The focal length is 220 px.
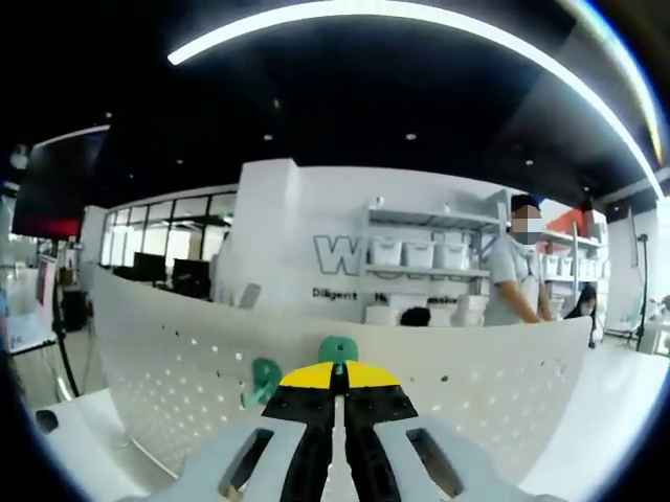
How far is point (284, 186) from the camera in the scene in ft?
8.594

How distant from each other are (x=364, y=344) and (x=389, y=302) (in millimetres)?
2218

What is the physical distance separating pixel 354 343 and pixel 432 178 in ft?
9.699

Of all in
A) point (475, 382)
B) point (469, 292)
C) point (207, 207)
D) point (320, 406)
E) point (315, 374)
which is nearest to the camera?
point (320, 406)

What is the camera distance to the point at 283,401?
0.066 metres

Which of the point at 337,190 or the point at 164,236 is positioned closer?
the point at 337,190

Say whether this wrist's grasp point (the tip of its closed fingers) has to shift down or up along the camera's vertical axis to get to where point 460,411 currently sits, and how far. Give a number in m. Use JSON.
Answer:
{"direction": "down", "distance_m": 0.065}

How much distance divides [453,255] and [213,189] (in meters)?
3.980

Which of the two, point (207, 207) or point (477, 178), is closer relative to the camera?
point (477, 178)

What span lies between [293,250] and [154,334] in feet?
8.596

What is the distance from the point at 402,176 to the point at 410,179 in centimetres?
11.6

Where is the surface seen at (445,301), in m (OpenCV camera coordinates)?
(1.286, 0.516, 2.437)

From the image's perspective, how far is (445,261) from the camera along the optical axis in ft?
6.280

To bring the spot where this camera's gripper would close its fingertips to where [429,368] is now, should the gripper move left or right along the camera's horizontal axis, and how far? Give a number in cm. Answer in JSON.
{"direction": "right", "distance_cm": 5.2}

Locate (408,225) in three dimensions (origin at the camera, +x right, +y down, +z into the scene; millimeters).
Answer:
(832, -403, 2541)

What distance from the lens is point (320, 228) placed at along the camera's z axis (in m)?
2.742

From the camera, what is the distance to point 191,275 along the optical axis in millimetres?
2879

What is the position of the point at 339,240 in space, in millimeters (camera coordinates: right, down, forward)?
(9, -232, 2702)

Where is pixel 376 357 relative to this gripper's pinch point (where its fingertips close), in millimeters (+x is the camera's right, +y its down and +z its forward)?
(14, 11, 10)

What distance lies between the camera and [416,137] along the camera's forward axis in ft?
6.767

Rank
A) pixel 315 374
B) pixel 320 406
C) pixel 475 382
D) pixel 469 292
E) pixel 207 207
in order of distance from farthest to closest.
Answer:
pixel 207 207 > pixel 469 292 > pixel 475 382 > pixel 315 374 > pixel 320 406

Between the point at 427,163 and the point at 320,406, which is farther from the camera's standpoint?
the point at 427,163

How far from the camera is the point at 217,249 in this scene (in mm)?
3410

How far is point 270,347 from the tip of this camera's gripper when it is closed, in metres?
0.065

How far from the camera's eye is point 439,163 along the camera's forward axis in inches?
95.37

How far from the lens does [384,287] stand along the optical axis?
2.541 metres

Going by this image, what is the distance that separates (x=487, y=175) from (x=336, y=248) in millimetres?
2314
